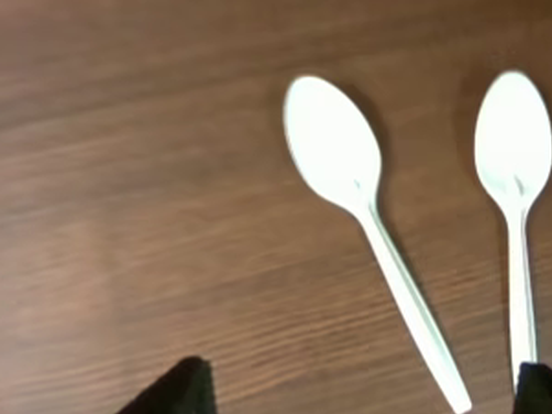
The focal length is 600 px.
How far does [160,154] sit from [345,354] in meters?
0.126

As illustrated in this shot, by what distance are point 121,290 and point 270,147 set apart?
3.66 inches

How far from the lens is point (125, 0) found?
293 millimetres

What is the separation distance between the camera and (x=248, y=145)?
11.19 inches

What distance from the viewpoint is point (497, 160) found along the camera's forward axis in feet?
0.869

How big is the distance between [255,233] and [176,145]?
55 millimetres

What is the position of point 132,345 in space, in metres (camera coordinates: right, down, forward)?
(-0.062, 0.061, 0.281)

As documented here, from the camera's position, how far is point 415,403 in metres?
0.271

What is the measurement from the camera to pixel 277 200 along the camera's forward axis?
28.1cm

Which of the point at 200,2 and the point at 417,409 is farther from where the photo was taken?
the point at 200,2

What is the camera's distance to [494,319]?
271mm

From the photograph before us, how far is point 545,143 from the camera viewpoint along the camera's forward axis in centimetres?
26.2

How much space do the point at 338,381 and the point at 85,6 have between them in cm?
21.3

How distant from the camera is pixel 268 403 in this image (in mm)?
275

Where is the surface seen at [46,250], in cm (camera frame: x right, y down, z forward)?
(-10.1, 1.9, 28.6)

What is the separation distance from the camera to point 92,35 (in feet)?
0.961

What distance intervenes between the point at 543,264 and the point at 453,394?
7.4 centimetres

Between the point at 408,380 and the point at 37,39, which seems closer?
the point at 408,380

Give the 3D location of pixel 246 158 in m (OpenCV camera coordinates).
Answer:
(-0.013, -0.023, 0.284)

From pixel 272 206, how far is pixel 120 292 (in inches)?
3.07
